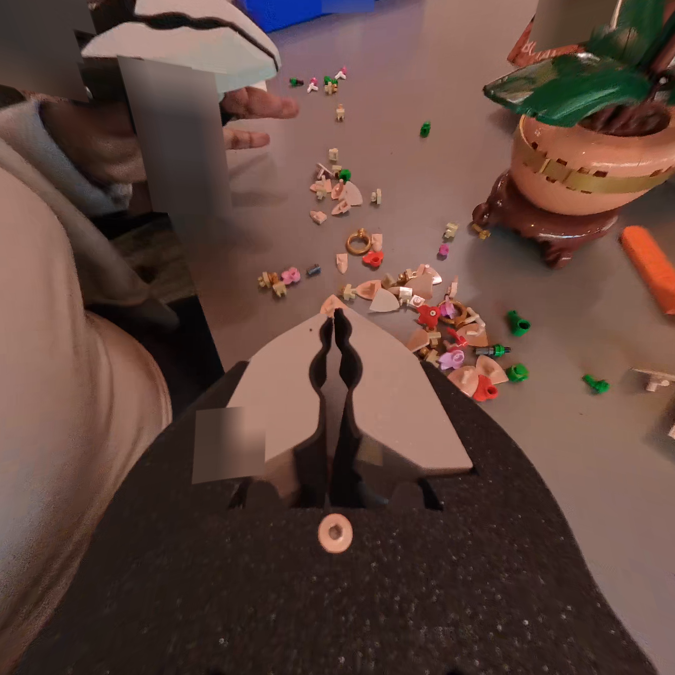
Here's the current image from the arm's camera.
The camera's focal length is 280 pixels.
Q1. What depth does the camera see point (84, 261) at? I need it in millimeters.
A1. 225

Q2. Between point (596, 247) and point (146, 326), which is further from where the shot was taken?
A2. point (146, 326)

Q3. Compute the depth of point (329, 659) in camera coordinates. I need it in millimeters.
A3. 37

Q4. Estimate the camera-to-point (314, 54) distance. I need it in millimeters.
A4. 355

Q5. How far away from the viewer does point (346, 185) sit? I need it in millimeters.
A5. 230

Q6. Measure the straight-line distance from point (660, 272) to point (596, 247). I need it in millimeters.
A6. 38

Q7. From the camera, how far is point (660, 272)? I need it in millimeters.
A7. 179

